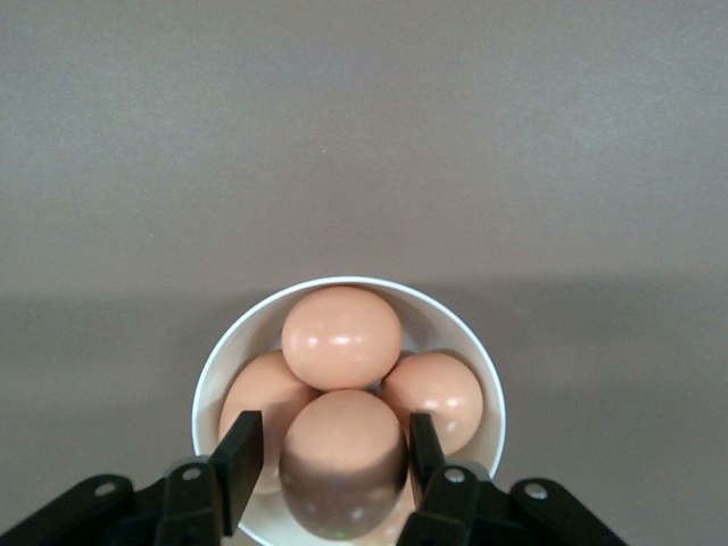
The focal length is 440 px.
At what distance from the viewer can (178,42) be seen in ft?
0.616

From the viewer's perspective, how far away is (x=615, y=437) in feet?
0.724

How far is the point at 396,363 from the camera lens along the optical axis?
0.607 feet

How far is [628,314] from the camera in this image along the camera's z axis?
212 millimetres

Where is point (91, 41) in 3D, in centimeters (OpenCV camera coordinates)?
(-11.8, -10.0, 18.6)

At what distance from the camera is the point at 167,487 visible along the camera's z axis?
110mm

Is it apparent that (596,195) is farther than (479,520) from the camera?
Yes

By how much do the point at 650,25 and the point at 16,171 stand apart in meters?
0.288

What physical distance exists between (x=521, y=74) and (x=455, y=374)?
0.134m

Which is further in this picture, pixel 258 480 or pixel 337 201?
pixel 337 201

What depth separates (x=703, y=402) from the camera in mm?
220

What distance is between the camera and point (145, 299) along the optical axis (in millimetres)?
204

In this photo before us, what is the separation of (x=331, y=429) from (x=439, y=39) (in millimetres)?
166

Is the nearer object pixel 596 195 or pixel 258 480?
pixel 258 480

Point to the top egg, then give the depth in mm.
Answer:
[341,455], 137 mm

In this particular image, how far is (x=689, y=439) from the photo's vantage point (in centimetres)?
22.2

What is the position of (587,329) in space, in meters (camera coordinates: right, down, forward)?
(0.107, 0.026, 0.212)

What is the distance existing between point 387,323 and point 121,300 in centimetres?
12.7
